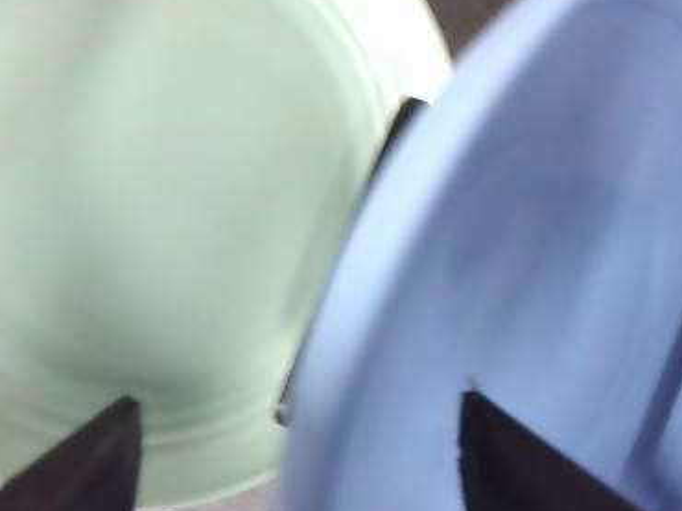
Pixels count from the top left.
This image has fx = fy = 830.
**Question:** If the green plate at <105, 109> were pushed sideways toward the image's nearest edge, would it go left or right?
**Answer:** left

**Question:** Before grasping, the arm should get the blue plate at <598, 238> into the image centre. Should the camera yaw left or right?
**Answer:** right

